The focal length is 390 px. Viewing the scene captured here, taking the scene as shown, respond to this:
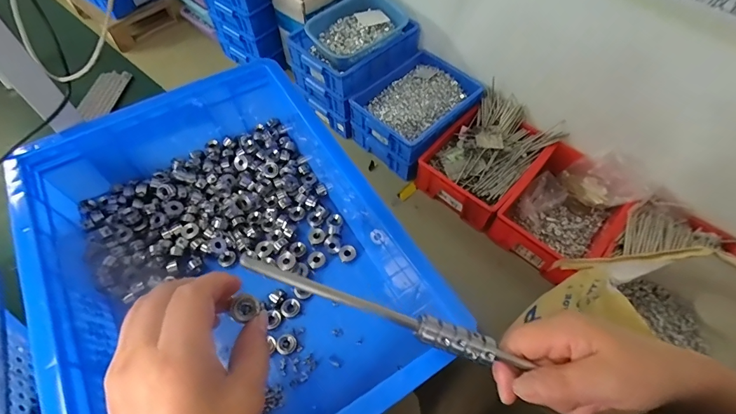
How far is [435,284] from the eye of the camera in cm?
33.2

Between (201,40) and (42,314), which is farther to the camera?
(201,40)

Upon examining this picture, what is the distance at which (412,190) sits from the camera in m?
1.412

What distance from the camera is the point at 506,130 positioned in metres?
1.453

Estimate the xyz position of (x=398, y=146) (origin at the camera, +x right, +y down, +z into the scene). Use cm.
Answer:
(10.6, -21.0, 136.4)

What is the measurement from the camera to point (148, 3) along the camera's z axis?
1889 mm

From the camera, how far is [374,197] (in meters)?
0.372

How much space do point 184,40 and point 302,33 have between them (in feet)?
2.559

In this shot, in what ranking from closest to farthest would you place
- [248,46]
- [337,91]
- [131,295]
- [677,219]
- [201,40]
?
[131,295]
[677,219]
[337,91]
[248,46]
[201,40]

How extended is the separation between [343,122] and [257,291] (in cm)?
119.6

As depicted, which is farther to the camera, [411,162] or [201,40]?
[201,40]

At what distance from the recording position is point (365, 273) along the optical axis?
435mm

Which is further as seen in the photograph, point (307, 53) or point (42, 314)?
point (307, 53)

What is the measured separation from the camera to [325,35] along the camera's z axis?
1495 mm

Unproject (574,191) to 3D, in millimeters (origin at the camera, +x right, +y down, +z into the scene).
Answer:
(713, -54, 1347)

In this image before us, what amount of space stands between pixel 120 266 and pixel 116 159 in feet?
0.437

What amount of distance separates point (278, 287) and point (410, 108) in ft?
3.754

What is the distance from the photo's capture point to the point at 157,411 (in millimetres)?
188

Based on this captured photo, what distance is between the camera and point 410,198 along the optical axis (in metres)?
1.423

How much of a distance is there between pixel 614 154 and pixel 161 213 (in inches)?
49.38

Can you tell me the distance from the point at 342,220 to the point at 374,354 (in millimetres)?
160

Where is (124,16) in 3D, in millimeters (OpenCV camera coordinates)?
(-1145, -896, 1835)

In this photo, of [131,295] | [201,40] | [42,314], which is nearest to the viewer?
[42,314]
